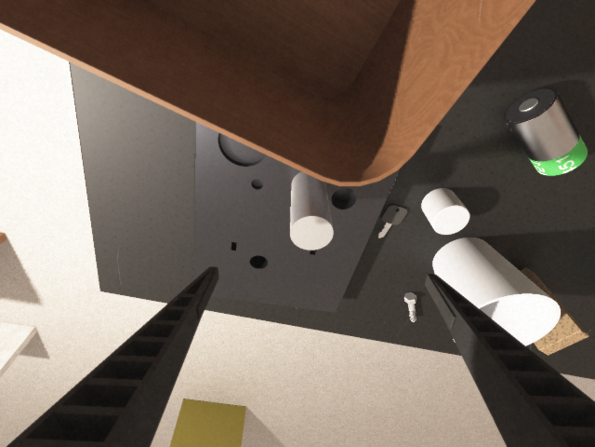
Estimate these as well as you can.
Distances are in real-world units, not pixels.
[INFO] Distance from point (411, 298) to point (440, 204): 6 inches
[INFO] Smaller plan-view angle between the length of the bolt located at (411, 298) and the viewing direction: 17 deg
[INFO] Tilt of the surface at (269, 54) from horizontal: 0 deg
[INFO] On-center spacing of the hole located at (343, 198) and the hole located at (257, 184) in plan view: 3 inches
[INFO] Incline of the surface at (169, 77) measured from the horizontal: 90 deg
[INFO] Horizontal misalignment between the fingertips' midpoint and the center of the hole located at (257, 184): 2 inches
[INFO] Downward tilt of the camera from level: 54 deg
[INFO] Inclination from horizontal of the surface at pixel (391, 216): 1 deg
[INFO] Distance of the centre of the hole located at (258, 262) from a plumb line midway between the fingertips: 4 inches
